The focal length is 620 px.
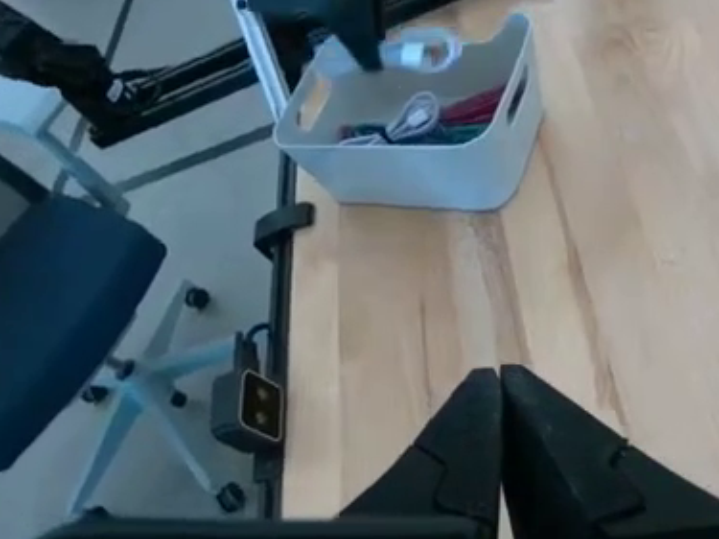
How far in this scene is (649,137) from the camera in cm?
44.3

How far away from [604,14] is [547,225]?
23.1cm

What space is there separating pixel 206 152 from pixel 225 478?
1.249m

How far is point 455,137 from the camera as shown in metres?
0.503

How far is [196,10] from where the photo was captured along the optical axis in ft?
9.197

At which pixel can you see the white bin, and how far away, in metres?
(415, 117), 0.505 metres

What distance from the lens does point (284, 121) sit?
52.6 cm

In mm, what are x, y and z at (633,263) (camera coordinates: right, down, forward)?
(184, -4, 395)

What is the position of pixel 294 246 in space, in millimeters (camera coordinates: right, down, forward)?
(-55, -20, 559)

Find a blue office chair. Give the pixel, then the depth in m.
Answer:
(0, 319), 1.243 m

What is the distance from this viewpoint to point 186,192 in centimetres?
221.0

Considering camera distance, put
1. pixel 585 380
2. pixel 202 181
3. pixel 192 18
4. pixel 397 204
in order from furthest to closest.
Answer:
1. pixel 192 18
2. pixel 202 181
3. pixel 397 204
4. pixel 585 380

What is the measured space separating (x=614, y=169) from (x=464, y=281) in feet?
0.456

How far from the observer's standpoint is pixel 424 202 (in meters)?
0.496

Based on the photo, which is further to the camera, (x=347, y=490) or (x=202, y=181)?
(x=202, y=181)

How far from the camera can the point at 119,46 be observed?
9.618 ft

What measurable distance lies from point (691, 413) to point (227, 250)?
67.65 inches

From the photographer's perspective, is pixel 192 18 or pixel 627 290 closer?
pixel 627 290

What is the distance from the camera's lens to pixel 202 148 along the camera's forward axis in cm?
232.4
